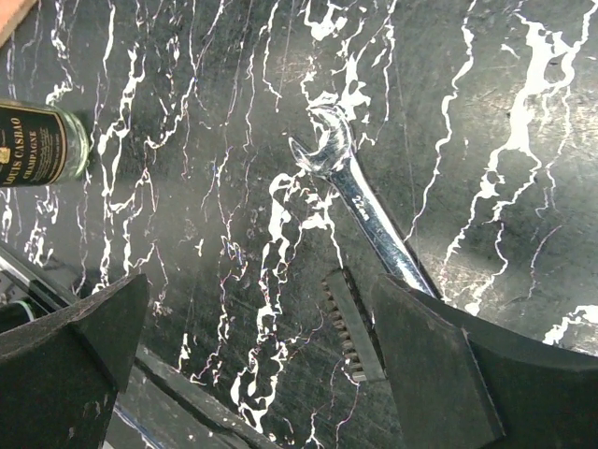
the wrench @ 363,221 approach-axis distance ahead of gripper ... 8.6 centimeters
the wrench @ 363,221 horizontal side vs hand ... right
distance, fingertips to the wine bottle @ 8,140 ... 31.1 centimeters
